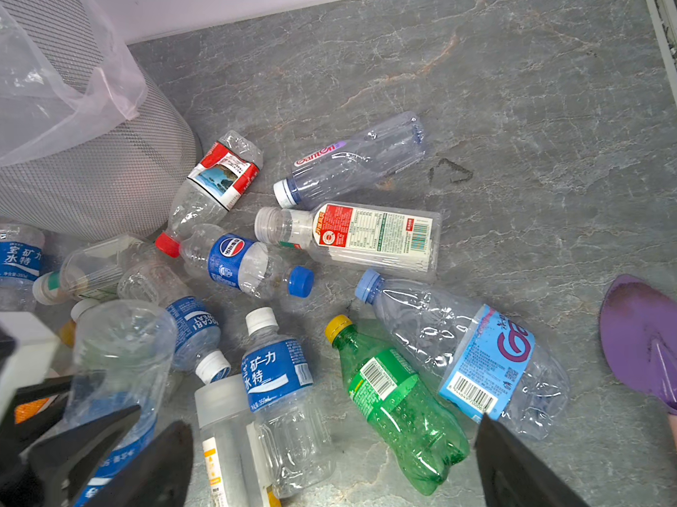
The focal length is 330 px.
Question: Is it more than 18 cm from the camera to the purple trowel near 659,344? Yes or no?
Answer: yes

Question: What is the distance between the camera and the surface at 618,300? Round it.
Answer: 31 cm

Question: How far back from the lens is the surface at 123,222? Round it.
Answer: 42 cm

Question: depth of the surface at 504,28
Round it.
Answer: 43 cm

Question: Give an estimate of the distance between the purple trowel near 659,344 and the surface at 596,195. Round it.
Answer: 15 cm

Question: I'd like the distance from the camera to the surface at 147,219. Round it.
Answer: 44 cm

